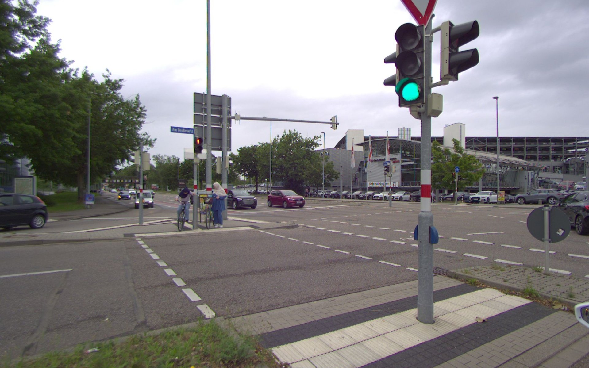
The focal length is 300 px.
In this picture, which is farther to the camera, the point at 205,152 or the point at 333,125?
the point at 333,125

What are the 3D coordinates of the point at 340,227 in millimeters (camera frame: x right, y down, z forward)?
(1612, 1459, 11080)

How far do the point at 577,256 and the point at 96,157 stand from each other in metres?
41.3

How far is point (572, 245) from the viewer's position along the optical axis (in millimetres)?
7716

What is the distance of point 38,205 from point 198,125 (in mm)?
7431

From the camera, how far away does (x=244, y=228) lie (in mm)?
10595

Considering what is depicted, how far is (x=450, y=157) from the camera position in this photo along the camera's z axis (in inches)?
1331

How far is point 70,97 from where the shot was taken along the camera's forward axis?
66.8 ft

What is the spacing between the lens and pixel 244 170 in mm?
71115

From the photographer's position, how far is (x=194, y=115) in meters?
15.4

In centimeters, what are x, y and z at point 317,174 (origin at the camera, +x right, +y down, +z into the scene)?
(341, -183, 5066)

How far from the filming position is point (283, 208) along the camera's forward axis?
20.7 meters

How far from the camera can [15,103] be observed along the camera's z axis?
1769cm

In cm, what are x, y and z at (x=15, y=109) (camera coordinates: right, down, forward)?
(-1639, -427, 1761)

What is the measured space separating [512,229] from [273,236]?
8085 mm

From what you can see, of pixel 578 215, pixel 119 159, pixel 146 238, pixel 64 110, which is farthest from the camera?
pixel 119 159

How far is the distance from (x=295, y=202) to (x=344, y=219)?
11375 mm

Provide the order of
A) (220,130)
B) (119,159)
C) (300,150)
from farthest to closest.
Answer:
(300,150)
(119,159)
(220,130)

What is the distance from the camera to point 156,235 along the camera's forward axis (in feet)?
28.8

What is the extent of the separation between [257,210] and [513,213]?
14.7 metres

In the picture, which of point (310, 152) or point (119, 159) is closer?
point (119, 159)

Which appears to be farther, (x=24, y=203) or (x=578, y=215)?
(x=24, y=203)

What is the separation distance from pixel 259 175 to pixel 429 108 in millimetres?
64319
